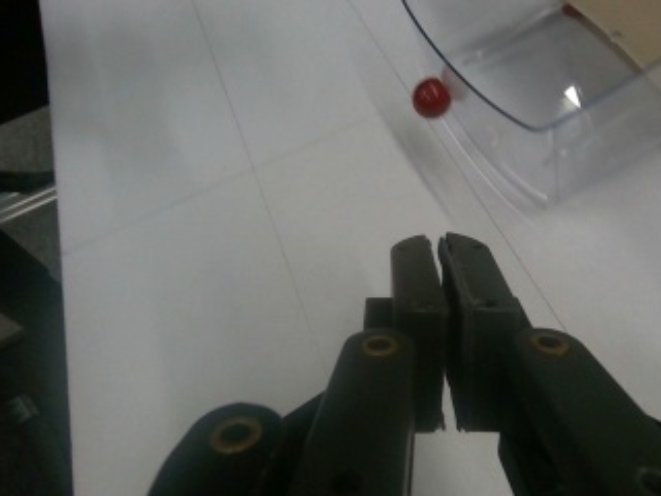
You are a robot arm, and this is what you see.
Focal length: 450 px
Operator: What width must the gripper clear to close on the red knob at (430, 98), in cm?
Robot: 1.5
Operator: What's the depth to the red knob at (430, 98), in cm?
Robot: 18.6
